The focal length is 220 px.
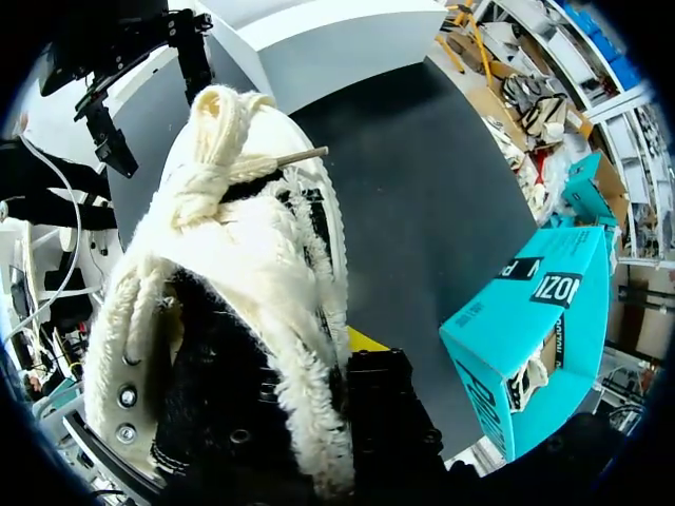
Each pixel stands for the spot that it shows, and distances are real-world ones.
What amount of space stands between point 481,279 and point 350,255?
0.695 ft

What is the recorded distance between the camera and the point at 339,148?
28.4 centimetres

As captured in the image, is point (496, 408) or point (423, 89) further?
point (423, 89)

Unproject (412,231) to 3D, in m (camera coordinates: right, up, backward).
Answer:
(0.101, 0.026, -0.290)

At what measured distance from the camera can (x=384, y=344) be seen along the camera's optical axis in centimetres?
29.1

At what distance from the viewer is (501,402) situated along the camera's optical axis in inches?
5.87

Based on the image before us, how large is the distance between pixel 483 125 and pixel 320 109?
0.289 m

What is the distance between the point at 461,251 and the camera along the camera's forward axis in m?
0.293

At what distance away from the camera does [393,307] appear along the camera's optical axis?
0.290 metres

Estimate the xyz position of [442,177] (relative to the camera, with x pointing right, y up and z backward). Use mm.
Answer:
(153, 107, -290)

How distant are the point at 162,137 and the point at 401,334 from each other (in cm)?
52.3

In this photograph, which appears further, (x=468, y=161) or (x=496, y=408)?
(x=468, y=161)

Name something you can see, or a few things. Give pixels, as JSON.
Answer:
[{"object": "loose knot", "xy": [215, 159]}]

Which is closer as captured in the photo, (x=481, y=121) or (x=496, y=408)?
(x=496, y=408)

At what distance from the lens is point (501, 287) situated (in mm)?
261

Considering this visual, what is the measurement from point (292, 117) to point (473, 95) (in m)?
1.475

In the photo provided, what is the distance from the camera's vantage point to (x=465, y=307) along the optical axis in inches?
11.27

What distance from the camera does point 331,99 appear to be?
0.923 ft
